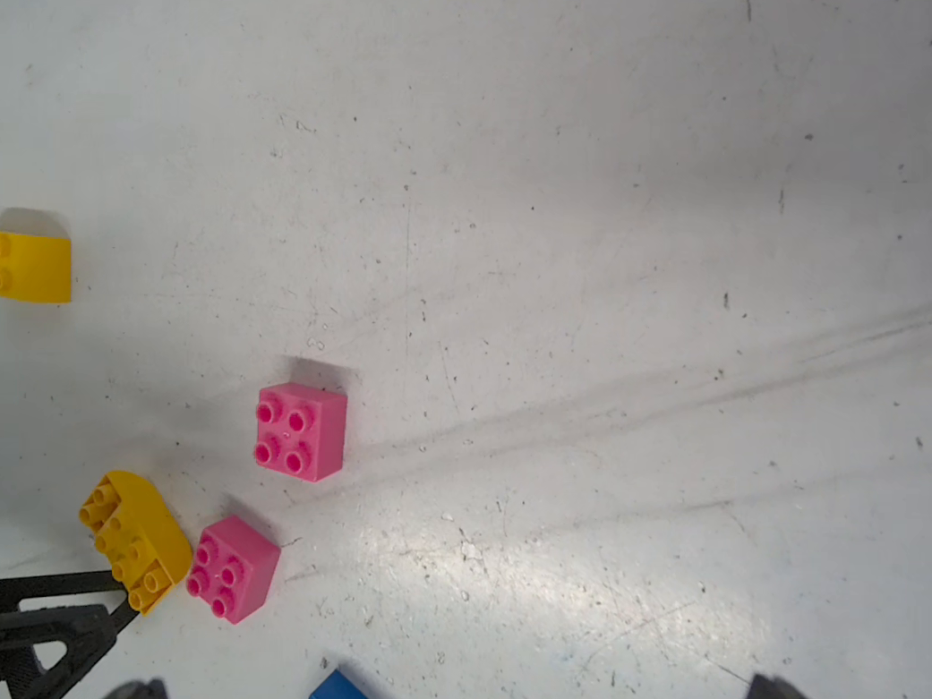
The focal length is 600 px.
width of the pink cube seen at (301, 415)?
=> 36 mm
What distance is the pink cube seen at (301, 415) from the camera at?
=> 240 mm
